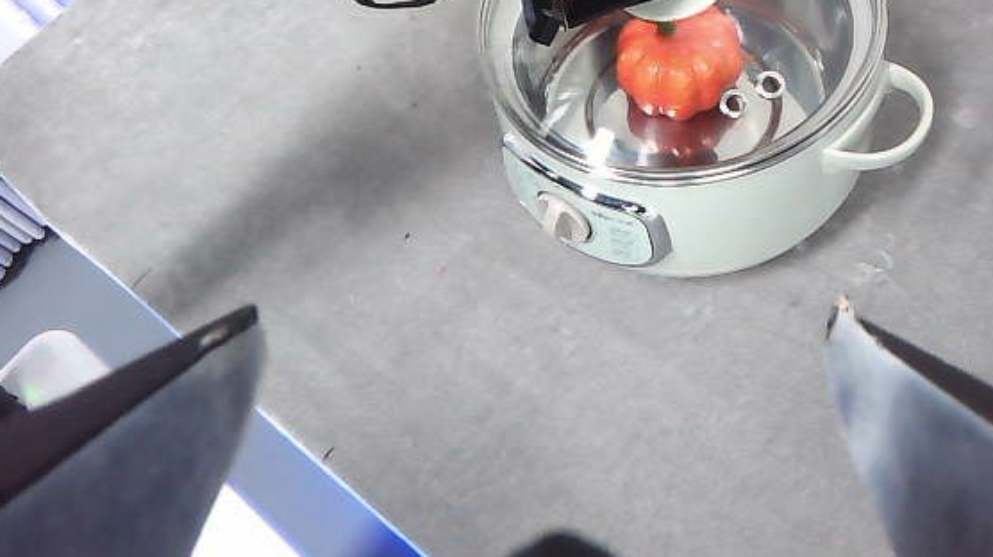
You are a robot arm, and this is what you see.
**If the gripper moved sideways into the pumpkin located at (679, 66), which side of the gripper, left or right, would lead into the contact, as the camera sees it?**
right

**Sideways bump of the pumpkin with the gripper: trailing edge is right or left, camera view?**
left

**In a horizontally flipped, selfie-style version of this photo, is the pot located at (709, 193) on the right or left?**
left

